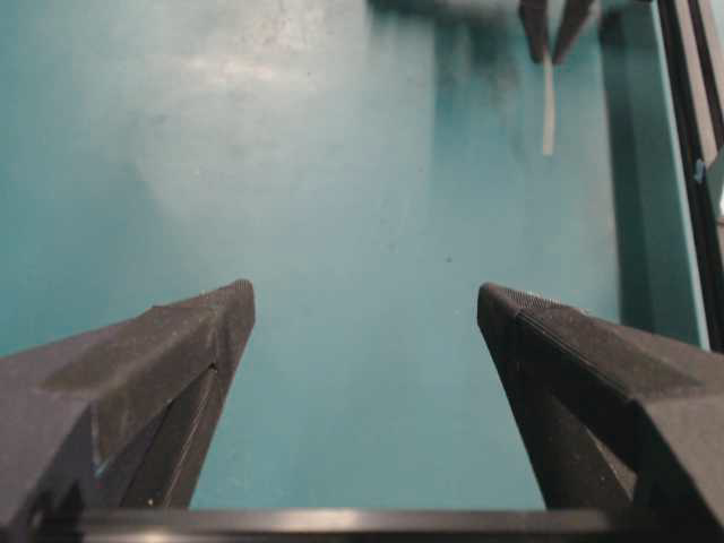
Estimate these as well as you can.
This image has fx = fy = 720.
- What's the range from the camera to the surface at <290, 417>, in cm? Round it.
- 27 cm.
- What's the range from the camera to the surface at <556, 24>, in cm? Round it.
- 41 cm.
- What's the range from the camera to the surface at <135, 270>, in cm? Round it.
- 31 cm.
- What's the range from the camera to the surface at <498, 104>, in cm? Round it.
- 37 cm.
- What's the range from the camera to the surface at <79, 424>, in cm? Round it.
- 9 cm.
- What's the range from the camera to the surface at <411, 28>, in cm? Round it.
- 40 cm.
